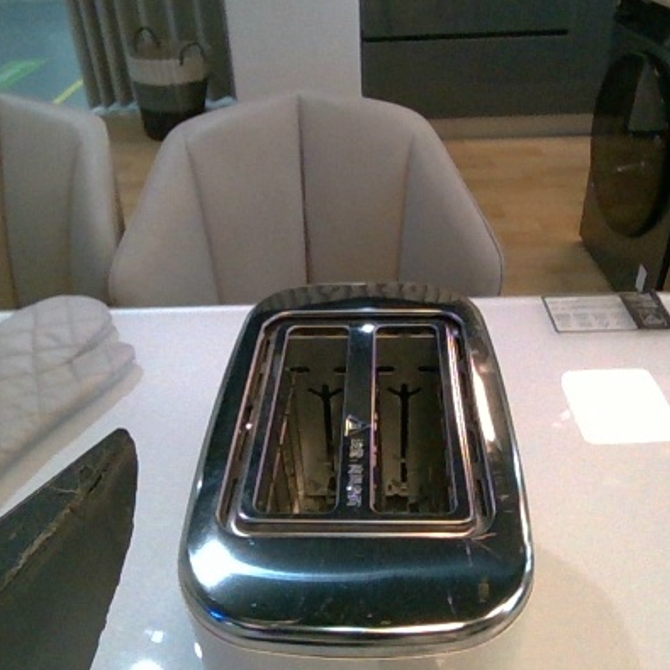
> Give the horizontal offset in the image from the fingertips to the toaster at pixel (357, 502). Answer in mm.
It's 9 mm to the left.
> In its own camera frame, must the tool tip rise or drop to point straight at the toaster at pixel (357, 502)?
Down, in the image.
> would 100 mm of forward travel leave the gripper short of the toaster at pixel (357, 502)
Yes
